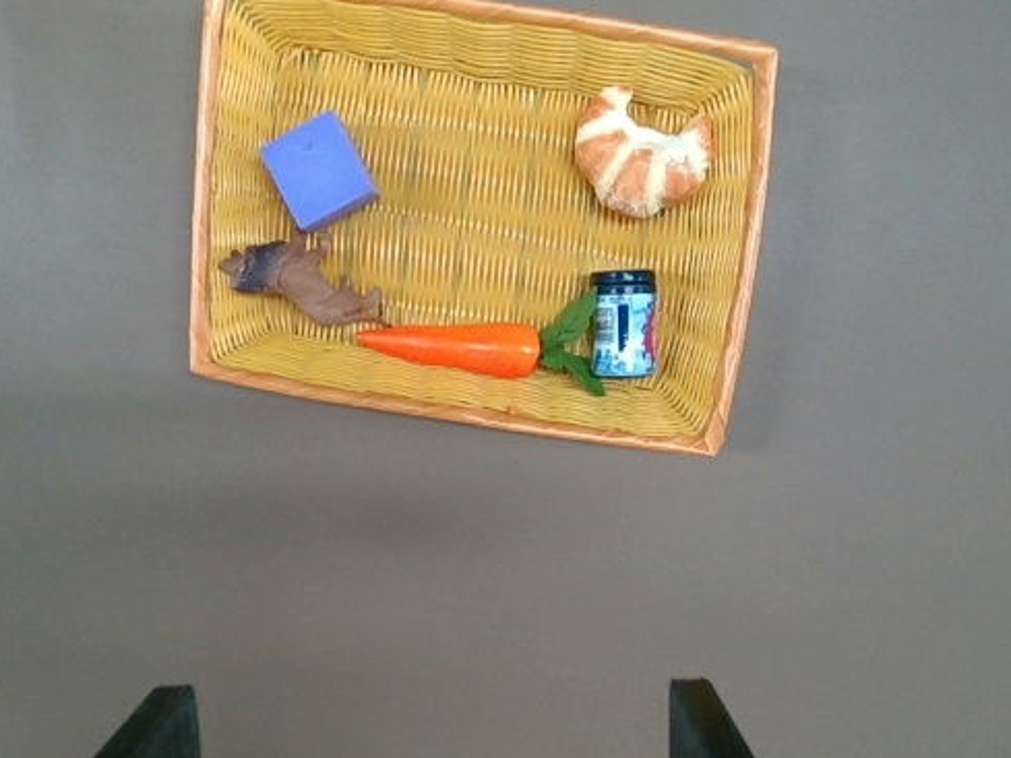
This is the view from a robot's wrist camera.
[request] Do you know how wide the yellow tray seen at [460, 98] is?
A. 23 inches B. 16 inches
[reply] B.
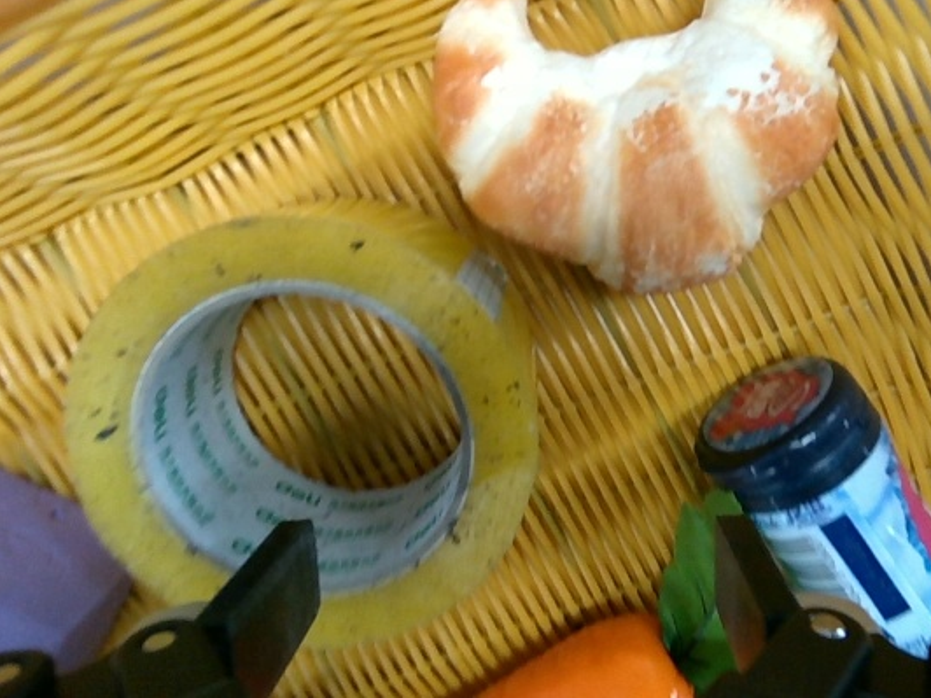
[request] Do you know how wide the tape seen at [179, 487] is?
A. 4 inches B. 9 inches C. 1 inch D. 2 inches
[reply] A.
